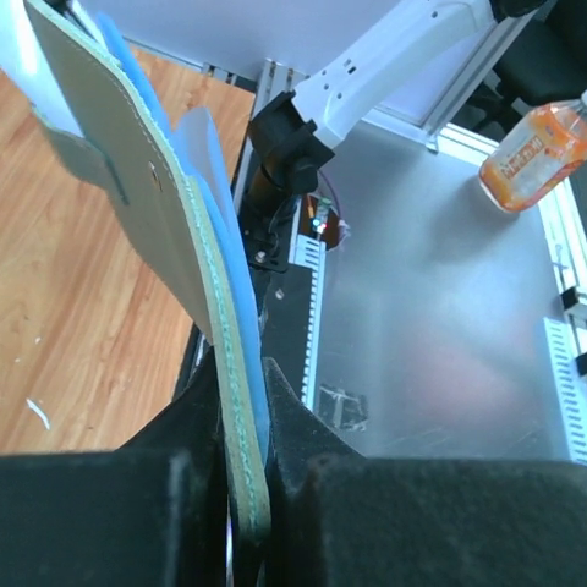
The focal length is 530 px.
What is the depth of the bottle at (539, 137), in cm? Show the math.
Physical size ≈ 10.5 cm
Endpoints: (523, 117), (570, 173)
Apparent size = √((570 - 523)² + (173 - 117)²) = 73 px
Distance from the camera = focal length · physical size / apparent size = 530 · 10.5 / 73 = 76.2 cm
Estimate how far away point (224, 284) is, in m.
0.099
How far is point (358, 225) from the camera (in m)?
0.718
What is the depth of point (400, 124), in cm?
87.1
